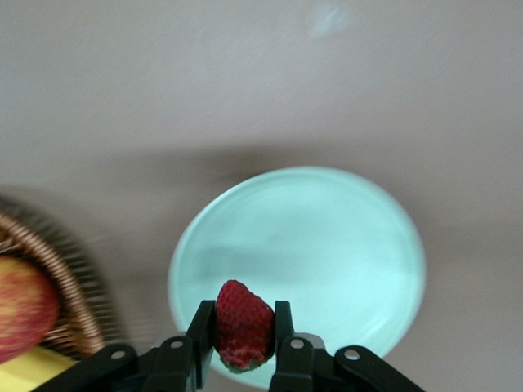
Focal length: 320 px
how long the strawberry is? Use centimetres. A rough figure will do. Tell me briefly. Somewhere around 4 cm.
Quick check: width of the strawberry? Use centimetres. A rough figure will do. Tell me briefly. My estimate is 3 cm.
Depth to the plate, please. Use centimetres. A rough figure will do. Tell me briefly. 26 cm.
